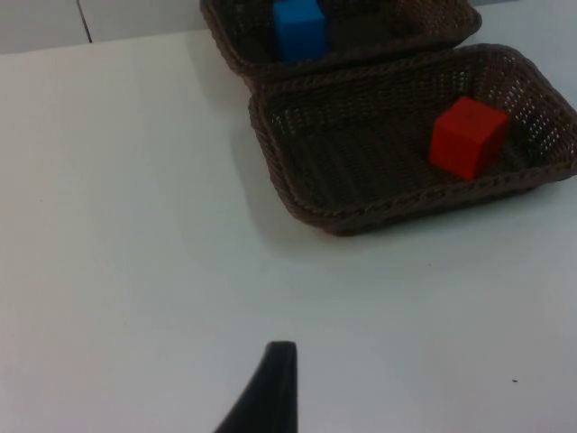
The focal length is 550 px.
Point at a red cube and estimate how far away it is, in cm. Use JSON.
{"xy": [468, 135], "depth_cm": 50.1}
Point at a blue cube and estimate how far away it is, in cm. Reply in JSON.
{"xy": [297, 27], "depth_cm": 62.1}
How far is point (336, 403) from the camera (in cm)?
40.8
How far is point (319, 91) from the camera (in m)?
0.563
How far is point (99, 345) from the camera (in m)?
0.441
